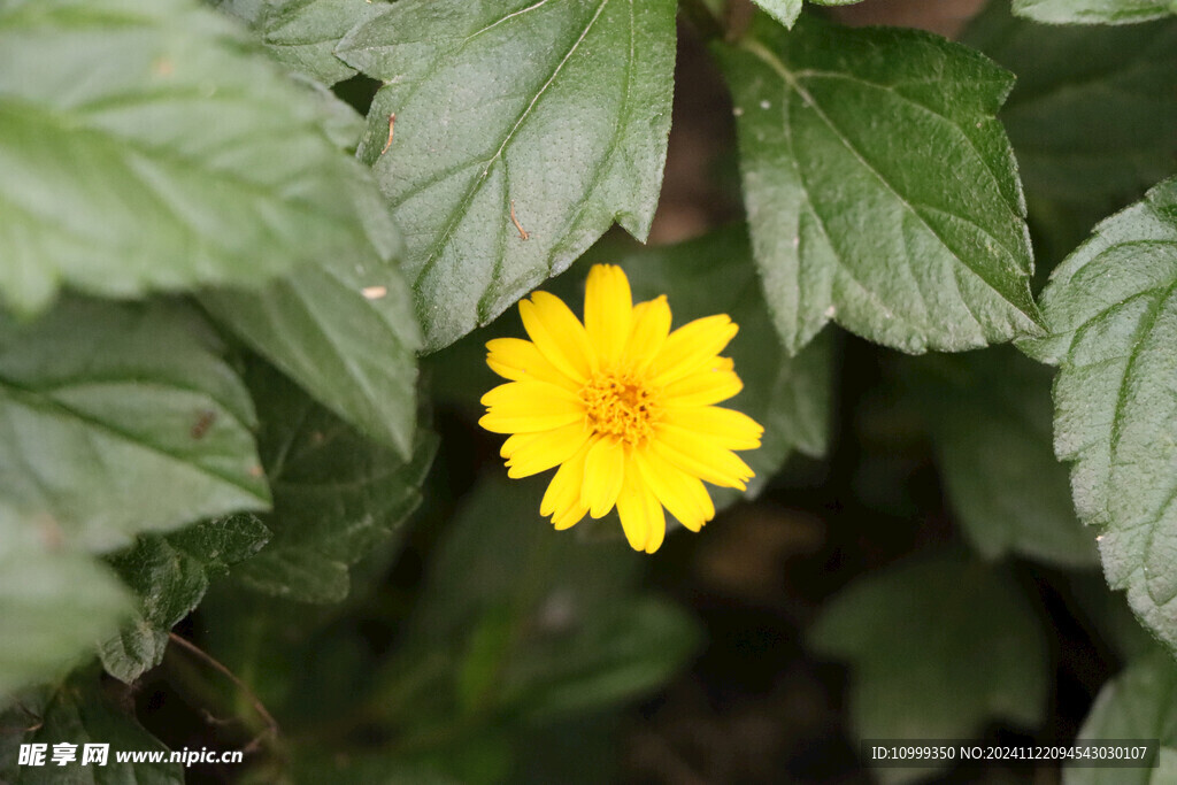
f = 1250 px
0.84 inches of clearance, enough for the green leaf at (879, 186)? No
